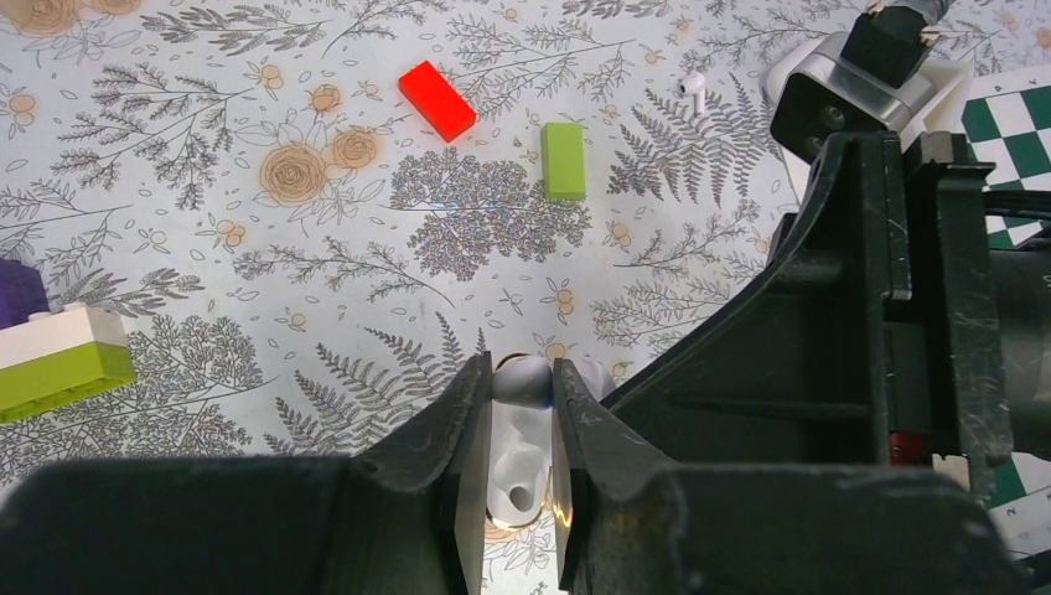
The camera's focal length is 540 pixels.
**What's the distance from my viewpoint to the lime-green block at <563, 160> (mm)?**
351

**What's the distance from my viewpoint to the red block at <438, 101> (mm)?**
346

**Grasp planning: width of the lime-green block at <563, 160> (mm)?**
27

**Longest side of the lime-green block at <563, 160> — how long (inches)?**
2.1

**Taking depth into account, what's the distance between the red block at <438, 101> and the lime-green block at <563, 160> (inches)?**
3.5

